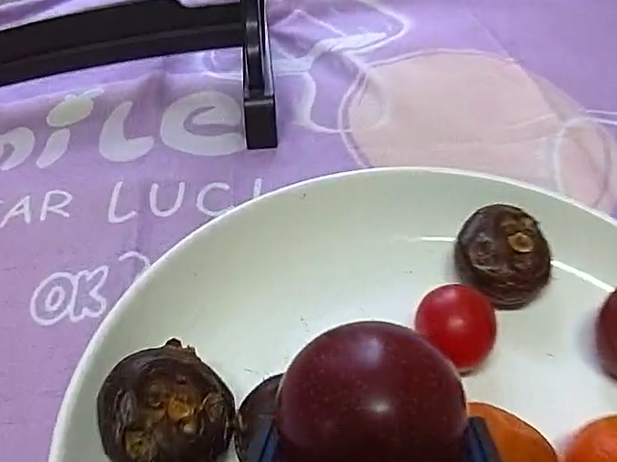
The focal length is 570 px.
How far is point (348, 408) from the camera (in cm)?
9.8
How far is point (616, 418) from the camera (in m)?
0.169
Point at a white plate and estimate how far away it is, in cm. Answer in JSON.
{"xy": [285, 260], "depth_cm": 22.0}
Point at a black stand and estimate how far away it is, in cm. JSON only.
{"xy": [29, 56], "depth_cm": 29.0}
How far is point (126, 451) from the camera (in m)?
0.152
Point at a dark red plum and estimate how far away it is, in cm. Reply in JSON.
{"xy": [368, 408], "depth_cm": 9.8}
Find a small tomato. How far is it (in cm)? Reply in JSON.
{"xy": [453, 323], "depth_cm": 19.5}
